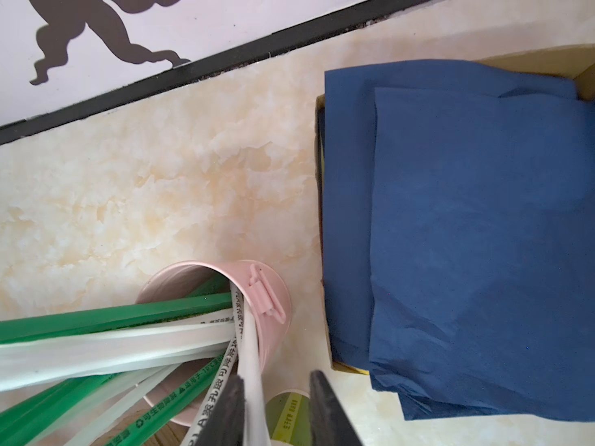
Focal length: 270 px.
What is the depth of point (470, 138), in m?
0.20
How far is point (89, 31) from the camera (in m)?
0.30
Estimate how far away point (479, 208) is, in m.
0.19
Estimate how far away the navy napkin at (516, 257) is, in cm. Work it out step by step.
True size ~ 20.2 cm
Edges: (516, 91), (516, 412)
Size in pixels = 412 - 91 = 321 px
Distance from the camera = focal length * true size / size in pixels = 270 * 20.2 / 321 = 17.0 cm
